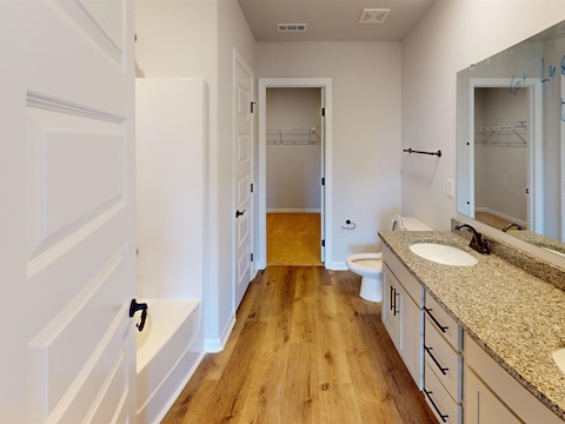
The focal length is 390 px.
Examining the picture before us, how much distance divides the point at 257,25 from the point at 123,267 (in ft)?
10.8

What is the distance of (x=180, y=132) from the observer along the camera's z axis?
247cm

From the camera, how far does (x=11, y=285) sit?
54cm

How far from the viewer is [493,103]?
2.20 m

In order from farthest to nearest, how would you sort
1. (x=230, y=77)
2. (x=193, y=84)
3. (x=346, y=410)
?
(x=230, y=77) → (x=193, y=84) → (x=346, y=410)

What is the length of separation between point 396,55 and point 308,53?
946 mm

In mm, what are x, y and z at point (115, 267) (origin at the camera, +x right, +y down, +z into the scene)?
(-401, 135, 973)

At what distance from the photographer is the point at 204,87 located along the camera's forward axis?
247cm

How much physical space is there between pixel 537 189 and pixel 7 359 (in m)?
2.04

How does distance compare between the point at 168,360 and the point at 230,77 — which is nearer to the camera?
the point at 168,360

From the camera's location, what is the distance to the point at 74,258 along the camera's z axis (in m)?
0.74

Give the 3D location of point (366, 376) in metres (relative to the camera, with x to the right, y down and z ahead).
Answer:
(0.50, 0.97, 2.28)

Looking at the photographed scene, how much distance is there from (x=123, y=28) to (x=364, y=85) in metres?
3.59

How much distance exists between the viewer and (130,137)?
3.54ft

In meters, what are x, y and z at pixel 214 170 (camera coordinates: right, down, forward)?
(-0.44, -0.27, 2.58)

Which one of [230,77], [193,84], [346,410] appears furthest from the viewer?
[230,77]

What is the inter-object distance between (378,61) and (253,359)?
3.31 metres

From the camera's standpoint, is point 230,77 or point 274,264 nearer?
point 230,77

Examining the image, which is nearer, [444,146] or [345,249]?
[444,146]

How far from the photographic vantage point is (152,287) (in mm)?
2583

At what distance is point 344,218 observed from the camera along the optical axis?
4409 mm

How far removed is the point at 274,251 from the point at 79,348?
179 inches

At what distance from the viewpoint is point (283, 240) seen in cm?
590
